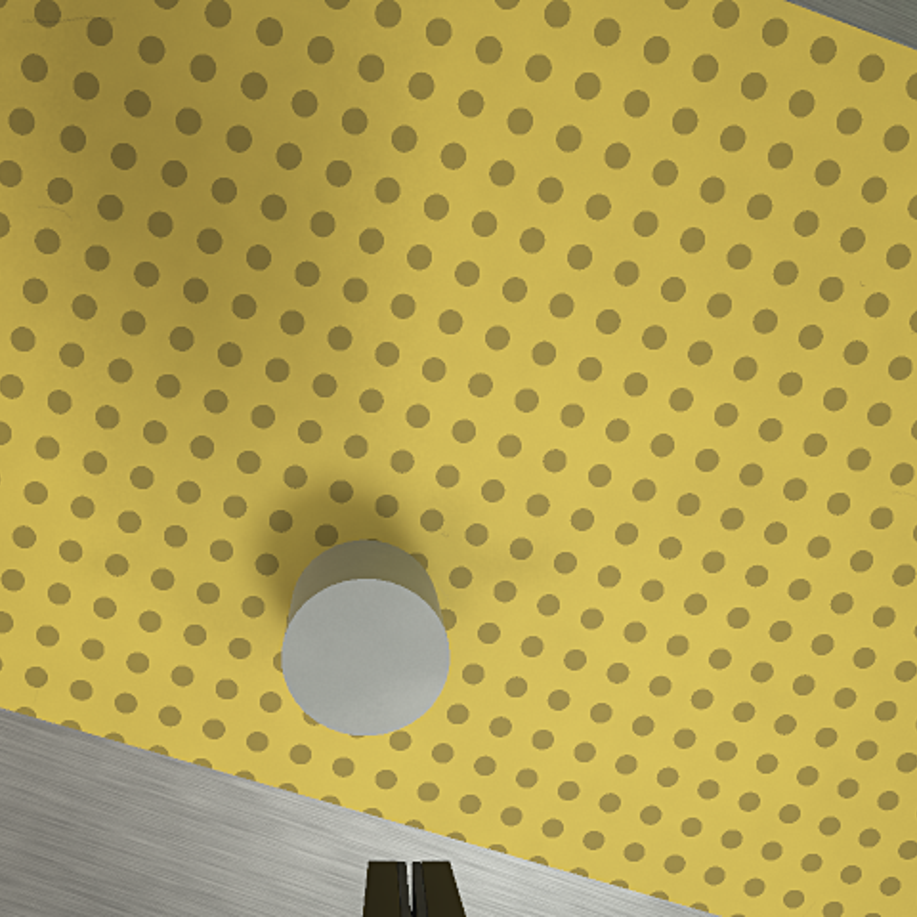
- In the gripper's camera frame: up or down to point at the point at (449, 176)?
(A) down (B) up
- (B)
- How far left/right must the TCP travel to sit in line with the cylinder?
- left by 0.6 centimeters
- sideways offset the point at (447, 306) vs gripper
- right by 1.8 centimeters
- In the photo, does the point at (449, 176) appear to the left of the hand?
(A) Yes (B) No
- (B)
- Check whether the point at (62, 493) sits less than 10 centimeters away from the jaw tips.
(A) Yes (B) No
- (B)
